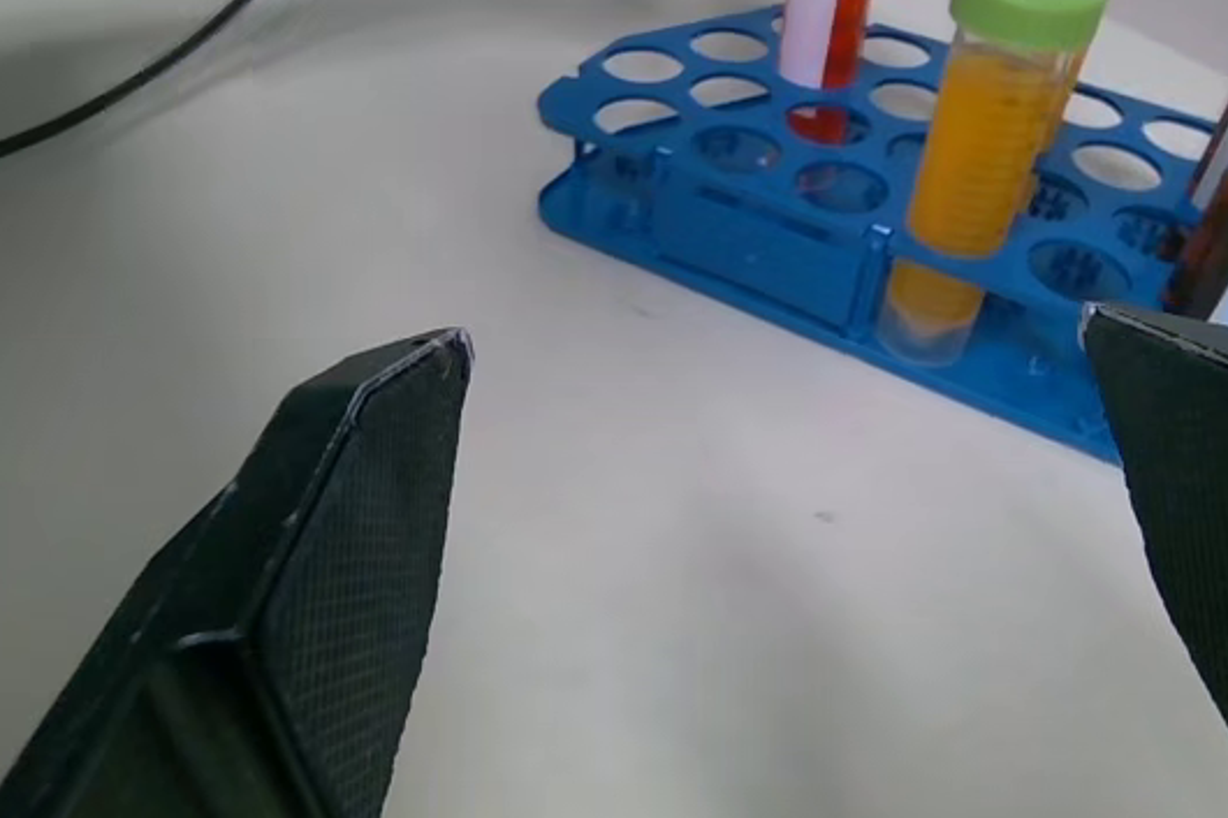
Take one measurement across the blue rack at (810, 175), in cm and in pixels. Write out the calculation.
Actual size ≈ 19.5 cm
Endpoints: (548, 89), (1160, 291)
Size in pixels = √((1160 - 548)² + (291 - 89)²) = 644 px
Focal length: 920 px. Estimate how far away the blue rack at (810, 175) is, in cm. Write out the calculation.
Depth = focal length × actual size / size in pixels = 920 × 19.5 / 644 = 27.9 cm
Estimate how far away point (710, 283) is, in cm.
29.2
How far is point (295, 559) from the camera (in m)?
0.060
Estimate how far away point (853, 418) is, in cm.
25.5
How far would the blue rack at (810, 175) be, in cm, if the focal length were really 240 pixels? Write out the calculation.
Depth = focal length × actual size / size in pixels = 240 × 19.5 / 644 = 7.3 cm
